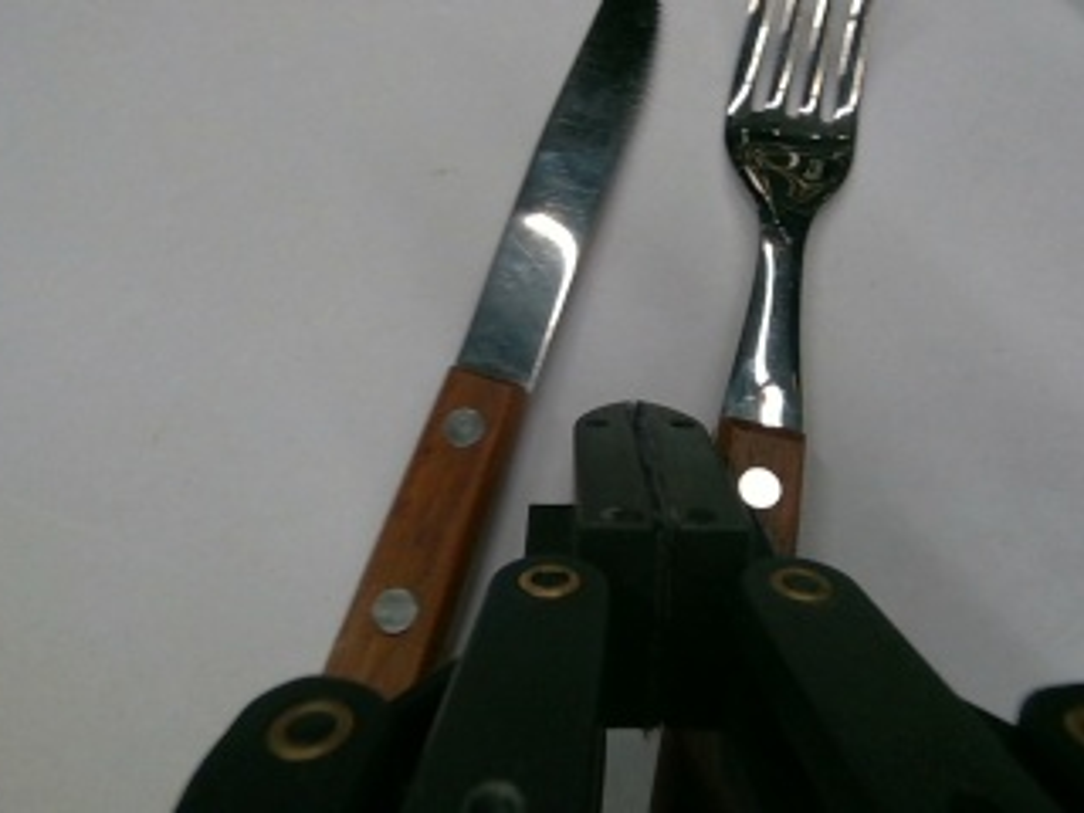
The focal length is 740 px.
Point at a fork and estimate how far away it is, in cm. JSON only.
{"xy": [790, 123], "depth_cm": 13.6}
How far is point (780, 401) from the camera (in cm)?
11.4
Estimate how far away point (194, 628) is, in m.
0.106
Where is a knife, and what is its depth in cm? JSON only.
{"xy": [411, 584], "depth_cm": 9.8}
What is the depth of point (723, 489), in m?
0.077
